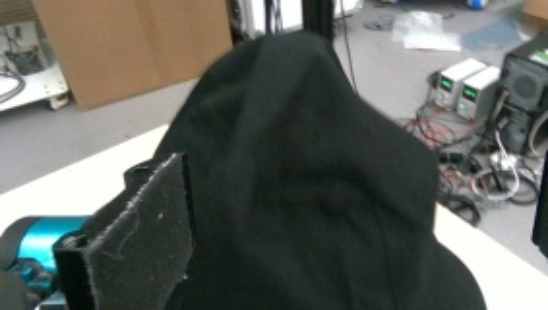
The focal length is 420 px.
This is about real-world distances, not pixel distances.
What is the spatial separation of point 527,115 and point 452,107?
346 mm

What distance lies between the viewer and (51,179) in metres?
0.584

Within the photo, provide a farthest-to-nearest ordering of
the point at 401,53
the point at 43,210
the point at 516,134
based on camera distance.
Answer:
the point at 401,53, the point at 516,134, the point at 43,210

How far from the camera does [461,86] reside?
1.613 m

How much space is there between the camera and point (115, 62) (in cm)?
188.5

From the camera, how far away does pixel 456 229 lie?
44.7 centimetres

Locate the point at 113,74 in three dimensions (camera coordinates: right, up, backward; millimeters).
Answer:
(-693, 351, -1910)

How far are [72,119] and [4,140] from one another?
0.834 ft

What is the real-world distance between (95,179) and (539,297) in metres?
0.528

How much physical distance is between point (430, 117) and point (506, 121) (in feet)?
1.021

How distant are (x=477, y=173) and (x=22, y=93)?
6.166 feet

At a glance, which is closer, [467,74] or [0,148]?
[467,74]

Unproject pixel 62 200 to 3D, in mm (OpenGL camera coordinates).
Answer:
(-255, -55, -542)

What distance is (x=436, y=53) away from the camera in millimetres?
2126

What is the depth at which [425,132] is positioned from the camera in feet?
5.300

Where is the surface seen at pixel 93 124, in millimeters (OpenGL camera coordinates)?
(-744, 126, -1839)

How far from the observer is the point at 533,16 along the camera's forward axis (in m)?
2.189

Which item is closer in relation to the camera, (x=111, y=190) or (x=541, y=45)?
(x=111, y=190)

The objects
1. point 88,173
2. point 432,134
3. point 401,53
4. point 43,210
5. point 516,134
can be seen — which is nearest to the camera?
point 43,210

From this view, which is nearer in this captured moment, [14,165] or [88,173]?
[88,173]

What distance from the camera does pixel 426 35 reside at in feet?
7.469

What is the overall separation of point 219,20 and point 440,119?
3.583 feet

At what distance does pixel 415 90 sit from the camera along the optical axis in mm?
1874
